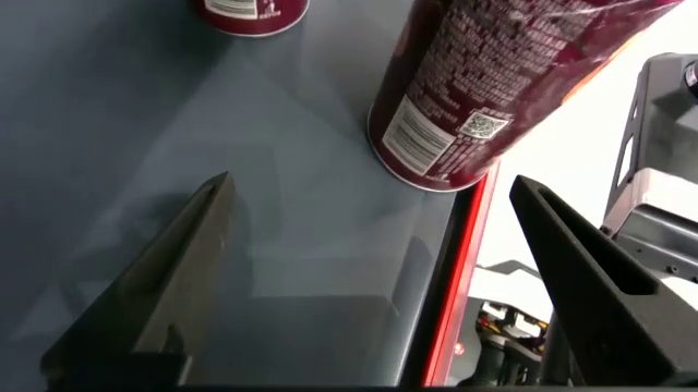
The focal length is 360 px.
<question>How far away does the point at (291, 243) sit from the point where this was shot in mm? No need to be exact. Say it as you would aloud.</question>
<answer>one hundred fifty millimetres</answer>
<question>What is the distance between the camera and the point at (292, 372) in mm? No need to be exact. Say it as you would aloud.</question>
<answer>one hundred thirty-three millimetres</answer>
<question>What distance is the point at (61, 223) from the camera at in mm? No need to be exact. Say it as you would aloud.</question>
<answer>one hundred forty-one millimetres</answer>
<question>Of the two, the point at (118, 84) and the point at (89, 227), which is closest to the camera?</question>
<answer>the point at (89, 227)</answer>
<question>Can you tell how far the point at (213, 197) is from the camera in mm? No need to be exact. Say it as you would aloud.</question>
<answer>one hundred eight millimetres</answer>
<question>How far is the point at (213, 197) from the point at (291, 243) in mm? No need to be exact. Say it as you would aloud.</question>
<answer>forty-nine millimetres</answer>
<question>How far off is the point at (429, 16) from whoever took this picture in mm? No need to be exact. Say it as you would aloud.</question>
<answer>one hundred nine millimetres</answer>
